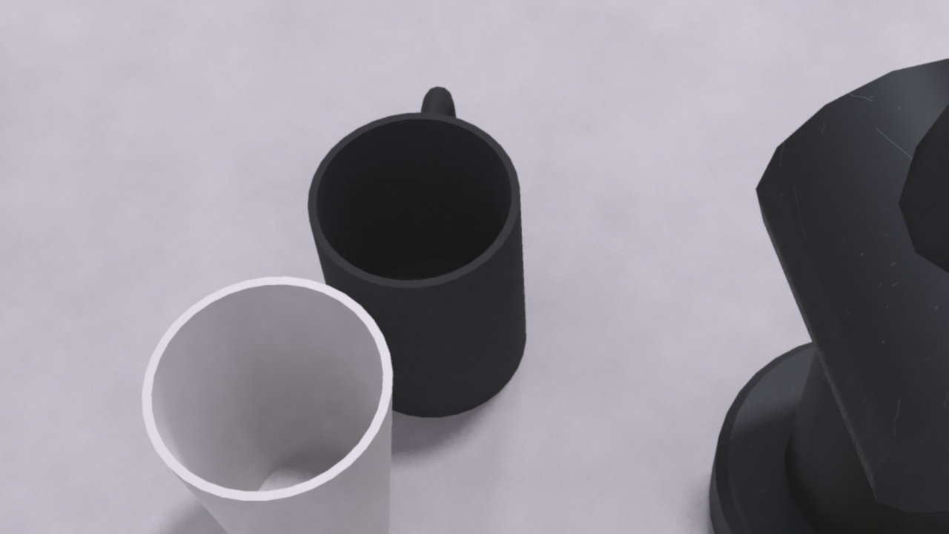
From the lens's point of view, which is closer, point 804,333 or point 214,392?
point 214,392

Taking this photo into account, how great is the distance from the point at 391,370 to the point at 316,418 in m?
0.092

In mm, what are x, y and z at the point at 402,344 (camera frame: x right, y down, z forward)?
(-26, 28, 537)

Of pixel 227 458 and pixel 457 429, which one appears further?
pixel 457 429

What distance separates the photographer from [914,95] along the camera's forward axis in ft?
1.326

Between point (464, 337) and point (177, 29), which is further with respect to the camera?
point (177, 29)

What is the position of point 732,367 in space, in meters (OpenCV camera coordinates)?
(0.103, 0.040, 0.591)

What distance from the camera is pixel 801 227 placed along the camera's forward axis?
1.370 ft

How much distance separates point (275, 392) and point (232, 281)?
0.326ft

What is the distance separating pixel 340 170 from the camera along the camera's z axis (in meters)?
0.543

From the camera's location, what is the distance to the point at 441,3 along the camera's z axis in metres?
0.701

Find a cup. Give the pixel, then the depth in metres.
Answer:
[276,409], 0.546 metres

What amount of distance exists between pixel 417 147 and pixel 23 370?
7.55 inches

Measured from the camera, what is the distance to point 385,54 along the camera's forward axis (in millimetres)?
686

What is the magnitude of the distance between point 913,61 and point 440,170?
0.787 ft

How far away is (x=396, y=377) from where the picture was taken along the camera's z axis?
0.561m

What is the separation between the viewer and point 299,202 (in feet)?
2.114

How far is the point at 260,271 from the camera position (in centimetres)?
62.7
